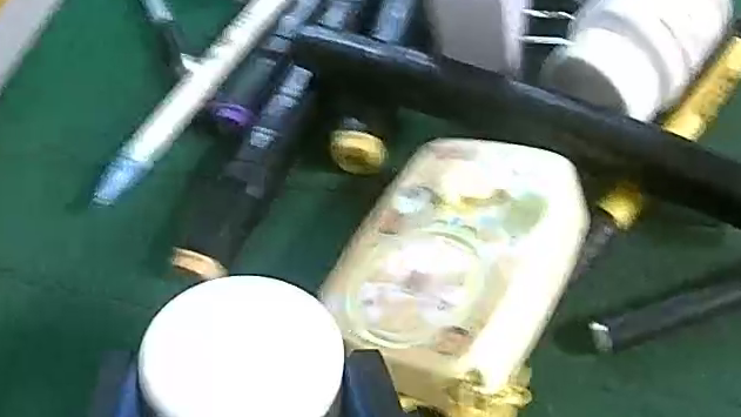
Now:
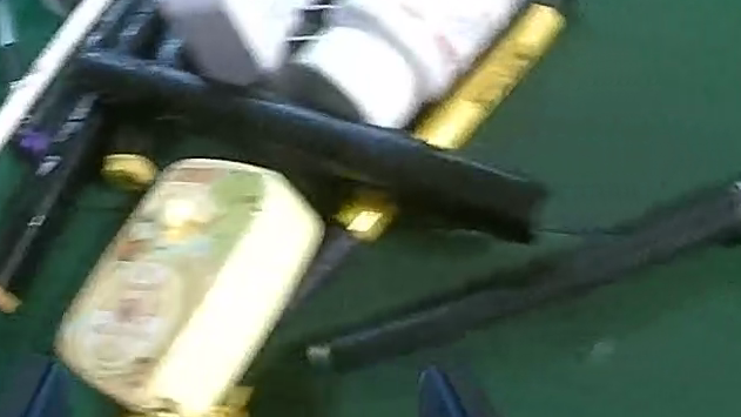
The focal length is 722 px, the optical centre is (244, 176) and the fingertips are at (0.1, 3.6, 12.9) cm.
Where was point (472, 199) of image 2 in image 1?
[739, 193]
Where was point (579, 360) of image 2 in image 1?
out of view
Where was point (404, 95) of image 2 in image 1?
[651, 100]
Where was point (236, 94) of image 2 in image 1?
[493, 81]
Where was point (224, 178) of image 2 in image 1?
[497, 158]
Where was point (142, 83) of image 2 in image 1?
[381, 63]
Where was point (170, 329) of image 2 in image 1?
[479, 300]
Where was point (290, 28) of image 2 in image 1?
[521, 28]
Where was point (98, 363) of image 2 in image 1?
[382, 334]
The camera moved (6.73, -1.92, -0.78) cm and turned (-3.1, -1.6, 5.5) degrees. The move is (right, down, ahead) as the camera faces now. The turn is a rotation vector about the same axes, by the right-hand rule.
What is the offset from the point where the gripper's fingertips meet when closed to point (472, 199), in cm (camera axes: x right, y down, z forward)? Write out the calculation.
Same point in image 1: (739, 193)
Lens distortion: too large to triangulate
Depth: about 14.7 cm
Right of the camera: about 4.8 cm
Down from the camera: about 0.5 cm
From the fingertips = (right, down, depth) - fingertips = (4.8, 0.5, 14.7) - (0.1, 3.6, 12.9) = (4.7, -3.1, 1.8) cm
Between the fingers? no
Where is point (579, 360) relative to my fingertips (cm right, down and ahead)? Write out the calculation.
Same point in image 1: out of view, so can't triangulate
Depth: about 12.9 cm
Right of the camera: about 6.6 cm
Down from the camera: about 3.6 cm
From the fingertips = (right, down, depth) - fingertips = (6.6, 3.6, 12.9) - (0.1, 3.6, 12.9) = (6.5, 0.0, 0.0) cm
Between the fingers? no
